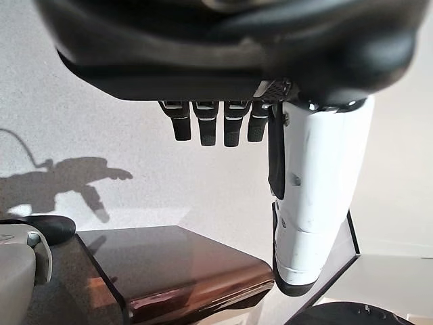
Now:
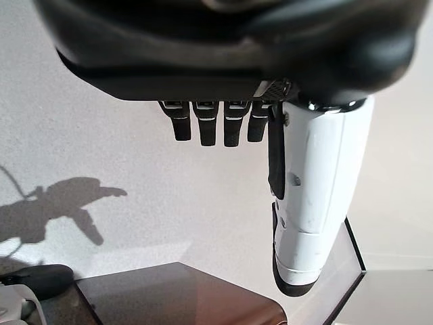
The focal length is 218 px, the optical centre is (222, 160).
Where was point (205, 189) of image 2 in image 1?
[207, 160]
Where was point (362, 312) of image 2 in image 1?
[352, 290]
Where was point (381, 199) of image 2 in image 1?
[384, 186]
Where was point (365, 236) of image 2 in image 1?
[363, 221]
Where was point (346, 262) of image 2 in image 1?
[341, 244]
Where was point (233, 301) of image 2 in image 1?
[225, 259]
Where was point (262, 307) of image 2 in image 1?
[252, 265]
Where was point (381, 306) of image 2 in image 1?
[371, 286]
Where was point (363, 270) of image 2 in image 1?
[357, 253]
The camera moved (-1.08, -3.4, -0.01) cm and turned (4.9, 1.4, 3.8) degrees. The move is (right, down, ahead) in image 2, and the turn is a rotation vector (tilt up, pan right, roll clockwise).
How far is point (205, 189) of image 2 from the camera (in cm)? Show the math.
Same point in image 1: (207, 160)
Lens distortion: small
Without the rotation = (207, 160) rotated by (-4.9, -1.4, -3.8) degrees = (202, 180)
Shift in y = 180 − 189 = -9 px, too small to triangulate
Depth ≈ 82.4 cm
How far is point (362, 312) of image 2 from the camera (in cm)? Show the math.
Same point in image 1: (352, 290)
Lens distortion: small
Without the rotation = (352, 290) rotated by (-4.9, -1.4, -3.8) degrees = (361, 305)
Shift in y = 305 − 312 = -7 px, too small to triangulate
Depth ≈ 104.5 cm
